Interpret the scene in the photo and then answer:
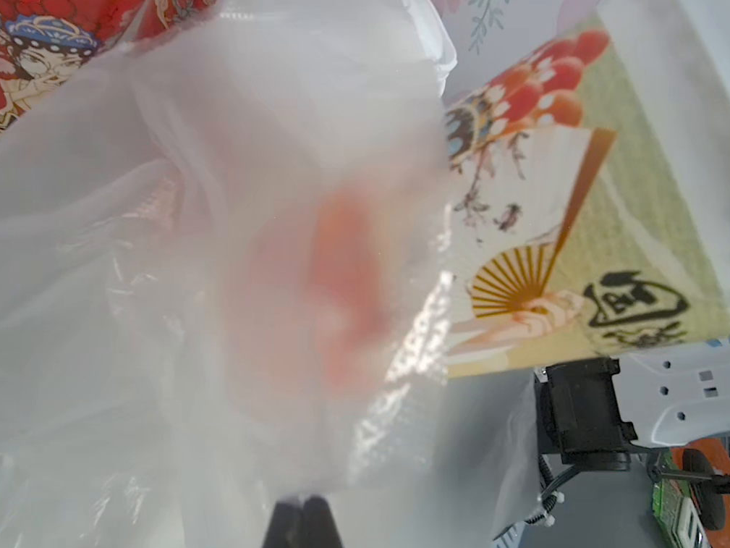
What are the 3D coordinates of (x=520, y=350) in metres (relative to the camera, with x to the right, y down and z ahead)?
(0.038, 0.017, 0.128)

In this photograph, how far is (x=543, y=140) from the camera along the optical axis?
0.11 meters

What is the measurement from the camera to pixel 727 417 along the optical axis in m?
0.36

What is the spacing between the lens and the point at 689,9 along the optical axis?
94 millimetres

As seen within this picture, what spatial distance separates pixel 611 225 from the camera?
0.11 meters

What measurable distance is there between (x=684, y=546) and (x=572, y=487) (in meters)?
0.25

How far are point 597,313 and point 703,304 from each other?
19mm

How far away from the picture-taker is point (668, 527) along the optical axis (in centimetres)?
72.2

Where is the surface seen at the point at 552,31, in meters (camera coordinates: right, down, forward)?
(0.230, -0.285, 0.620)

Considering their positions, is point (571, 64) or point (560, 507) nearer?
point (571, 64)

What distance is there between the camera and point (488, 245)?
0.399 feet

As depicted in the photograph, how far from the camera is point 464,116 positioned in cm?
13.1

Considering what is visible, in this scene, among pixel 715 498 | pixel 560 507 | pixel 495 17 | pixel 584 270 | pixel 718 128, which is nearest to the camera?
pixel 718 128

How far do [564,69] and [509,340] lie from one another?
0.200 ft

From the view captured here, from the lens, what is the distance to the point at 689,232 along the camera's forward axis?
9.9cm

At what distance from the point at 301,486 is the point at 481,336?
0.06 meters

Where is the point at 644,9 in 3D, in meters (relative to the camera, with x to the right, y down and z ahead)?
(0.056, -0.050, 0.102)

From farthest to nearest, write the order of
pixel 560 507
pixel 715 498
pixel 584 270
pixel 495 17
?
pixel 715 498, pixel 495 17, pixel 560 507, pixel 584 270

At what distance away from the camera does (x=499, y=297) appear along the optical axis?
0.12 m

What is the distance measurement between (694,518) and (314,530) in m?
0.88

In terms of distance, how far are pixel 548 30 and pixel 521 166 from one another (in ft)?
1.98

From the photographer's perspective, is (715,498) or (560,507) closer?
(560,507)
